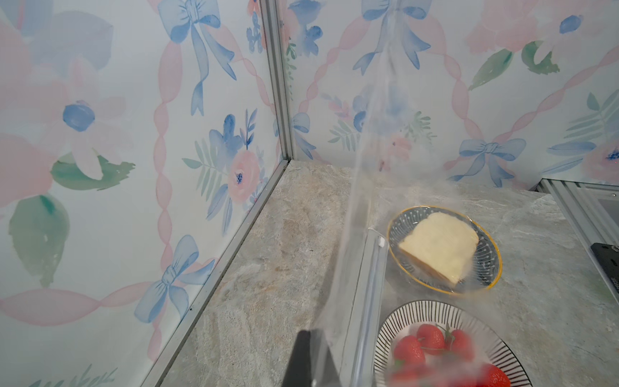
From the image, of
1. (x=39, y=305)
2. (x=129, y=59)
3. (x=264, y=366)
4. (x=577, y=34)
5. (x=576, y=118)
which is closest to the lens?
(x=39, y=305)

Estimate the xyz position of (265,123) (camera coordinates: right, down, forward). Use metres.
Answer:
(-0.124, -0.182, 0.686)

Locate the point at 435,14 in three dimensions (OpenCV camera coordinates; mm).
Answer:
(268, -357, 524)

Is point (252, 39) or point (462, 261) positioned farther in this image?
point (252, 39)

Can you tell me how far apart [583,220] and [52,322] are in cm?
95.3

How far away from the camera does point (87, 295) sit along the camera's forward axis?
11.51 inches

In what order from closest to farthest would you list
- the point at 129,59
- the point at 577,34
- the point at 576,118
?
the point at 129,59 < the point at 577,34 < the point at 576,118

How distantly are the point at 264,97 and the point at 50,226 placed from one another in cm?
51.3

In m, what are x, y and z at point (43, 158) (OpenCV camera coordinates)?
(-0.267, -0.033, 0.245)

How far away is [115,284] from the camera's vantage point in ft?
1.06

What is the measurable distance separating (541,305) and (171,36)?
73.5 centimetres

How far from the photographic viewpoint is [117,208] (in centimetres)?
31.9

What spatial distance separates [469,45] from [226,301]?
715mm

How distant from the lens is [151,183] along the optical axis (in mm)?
363

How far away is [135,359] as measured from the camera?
36.2 cm

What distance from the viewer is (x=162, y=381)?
0.36m

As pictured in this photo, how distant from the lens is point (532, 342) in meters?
0.37

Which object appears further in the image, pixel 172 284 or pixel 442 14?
pixel 442 14

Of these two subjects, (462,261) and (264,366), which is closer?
(264,366)

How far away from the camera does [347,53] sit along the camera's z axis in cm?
61.8

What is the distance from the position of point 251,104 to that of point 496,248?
0.61 metres

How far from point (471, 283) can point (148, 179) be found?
1.811 feet

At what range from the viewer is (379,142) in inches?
28.69
